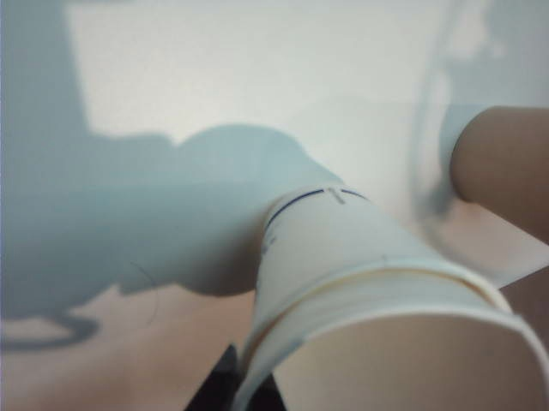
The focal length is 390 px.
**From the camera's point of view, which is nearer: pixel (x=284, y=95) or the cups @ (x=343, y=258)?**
The cups @ (x=343, y=258).

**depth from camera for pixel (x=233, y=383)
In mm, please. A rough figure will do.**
Around 84 millimeters.

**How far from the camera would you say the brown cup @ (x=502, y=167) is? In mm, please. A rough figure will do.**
Around 177 millimeters.

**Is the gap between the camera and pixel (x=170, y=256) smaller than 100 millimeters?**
No.

